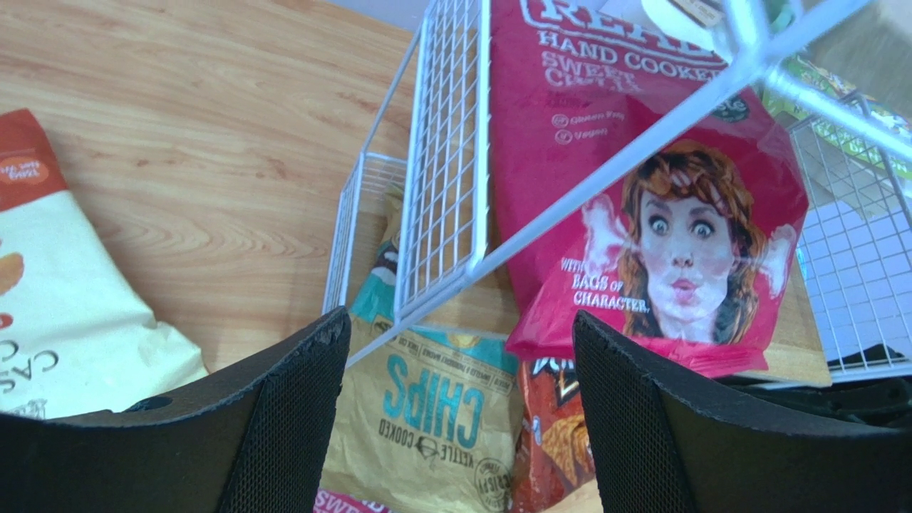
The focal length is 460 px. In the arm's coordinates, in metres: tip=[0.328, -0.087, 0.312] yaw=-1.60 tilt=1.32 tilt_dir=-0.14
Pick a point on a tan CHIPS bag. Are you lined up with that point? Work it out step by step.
Tan CHIPS bag: pixel (90, 355)
Spot straight below the gripper: (315, 411)
Gap right in the image ≈ -0.150 m
Gap up in the image ≈ 0.016 m
Image right, in the arm's axes = (cos(yaw), sin(yaw)) = (cos(-1.60), sin(-1.60)) = (-0.029, -1.000)
Image up, in the arm's axes = (-sin(yaw), cos(yaw)) = (1.000, -0.029)
Move = gap right × image right + gap up × image up = -0.150 × (-0.029, -1.000) + 0.016 × (1.000, -0.029) = (0.020, 0.150) m
New position = tip + move = (0.328, -0.087) + (0.020, 0.150) = (0.348, 0.063) m
Length of the move = √(0.020² + 0.150²) = 0.151 m
Lined up (within 0.02 m)? 0.151 ≥ 0.02, so no
